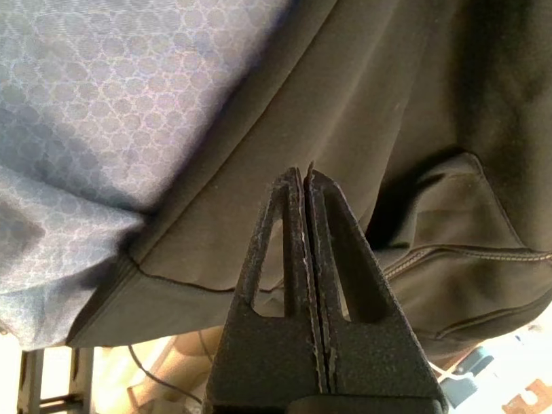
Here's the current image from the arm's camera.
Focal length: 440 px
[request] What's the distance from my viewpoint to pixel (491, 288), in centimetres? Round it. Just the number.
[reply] 38
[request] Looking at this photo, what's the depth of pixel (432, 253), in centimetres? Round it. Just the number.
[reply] 35
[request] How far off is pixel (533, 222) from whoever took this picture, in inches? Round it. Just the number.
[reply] 9
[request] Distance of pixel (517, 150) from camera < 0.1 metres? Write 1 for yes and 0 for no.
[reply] 0
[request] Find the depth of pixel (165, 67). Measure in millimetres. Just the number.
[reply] 152
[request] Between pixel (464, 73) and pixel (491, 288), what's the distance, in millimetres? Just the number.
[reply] 246
